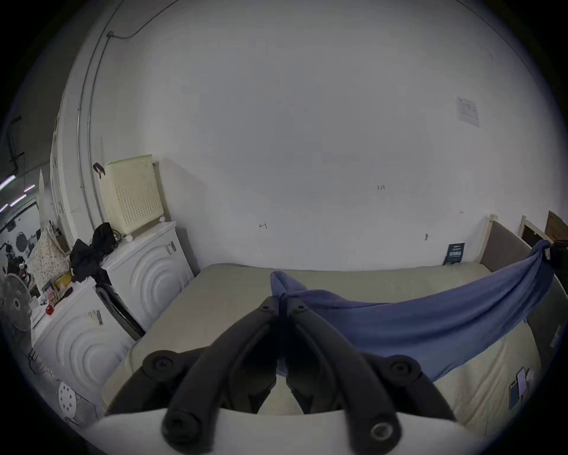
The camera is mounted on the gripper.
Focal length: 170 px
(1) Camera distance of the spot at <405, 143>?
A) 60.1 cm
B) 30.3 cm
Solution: A
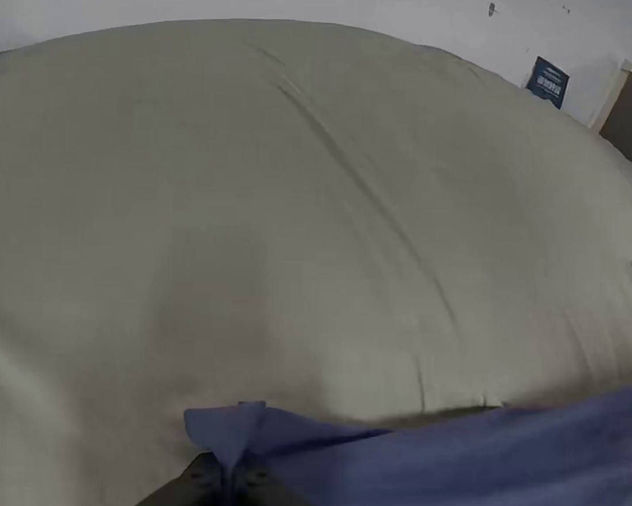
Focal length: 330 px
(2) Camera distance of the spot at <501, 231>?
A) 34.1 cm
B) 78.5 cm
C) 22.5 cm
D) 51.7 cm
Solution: C
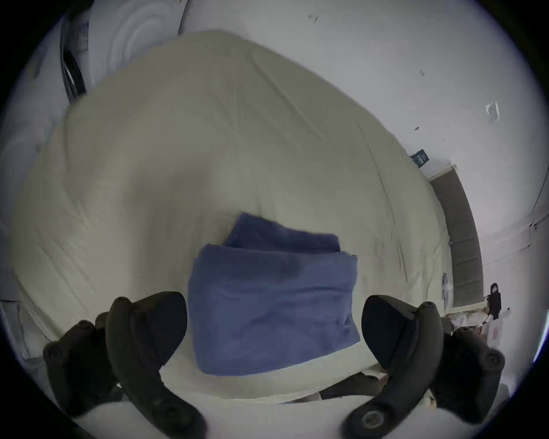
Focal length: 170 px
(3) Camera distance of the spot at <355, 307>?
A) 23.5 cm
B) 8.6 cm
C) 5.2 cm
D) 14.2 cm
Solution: A
